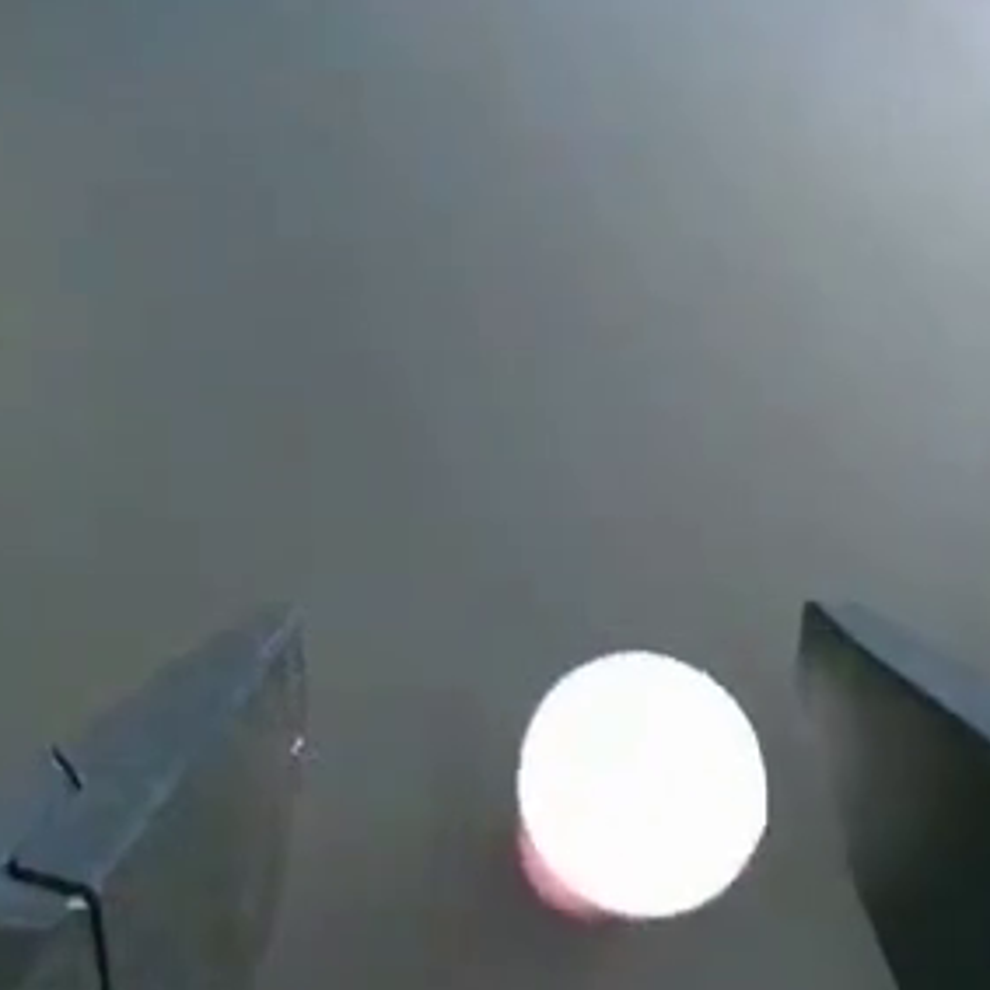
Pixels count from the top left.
the upright pink bottle physical width	2.7 cm
the upright pink bottle camera distance	12.4 cm
